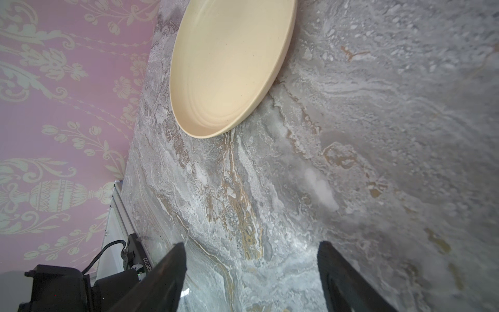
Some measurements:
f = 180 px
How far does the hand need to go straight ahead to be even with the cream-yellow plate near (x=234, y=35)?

About 7.2 in.

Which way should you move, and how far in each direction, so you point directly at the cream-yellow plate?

0.6 in left, 4.3 in up.

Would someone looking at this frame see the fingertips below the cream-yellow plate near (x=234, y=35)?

Yes.

